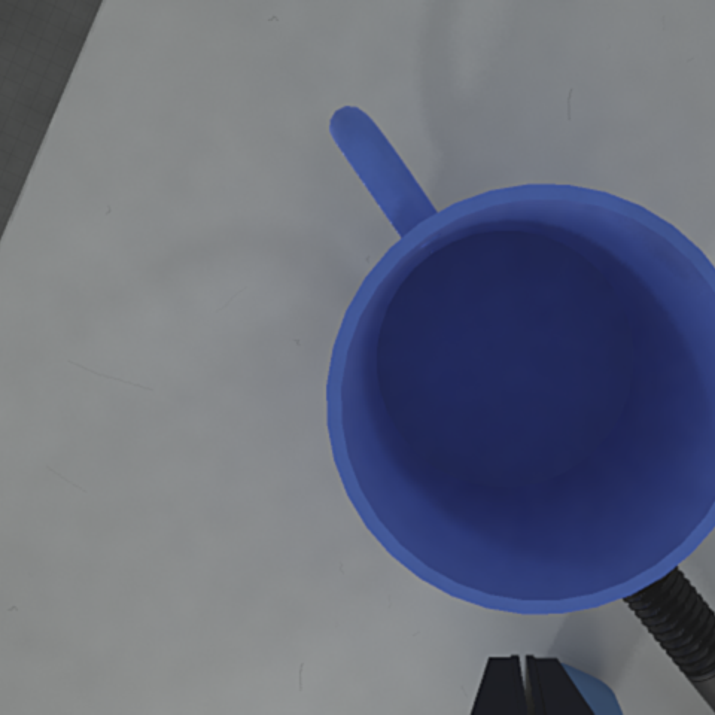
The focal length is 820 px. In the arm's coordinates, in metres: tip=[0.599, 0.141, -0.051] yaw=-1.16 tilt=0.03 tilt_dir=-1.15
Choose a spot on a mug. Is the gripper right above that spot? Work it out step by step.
Mug: at (535, 389)
Spot straight below the gripper: (501, 603)
Gap right in the image ~ 0.018 m
Gap up in the image ~ 0.033 m
Image right, in the arm's axes = (cos(yaw), sin(yaw)) = (cos(-1.16), sin(-1.16)) = (0.399, -0.917)
Image up, in the arm's axes = (-sin(yaw), cos(yaw)) = (0.917, 0.399)
Move = gap right * image right + gap up * image up = 0.018 * (0.399, -0.917) + 0.033 * (0.917, 0.399) = (0.037, -0.003) m
New position = tip + move = (0.599, 0.141) + (0.037, -0.003) = (0.636, 0.138) m
Length of the move = sqrt(0.037**2 + (-0.003)**2) = 0.037 m
Lined up (within 0.02 m)? 0.037 >= 0.02, so no
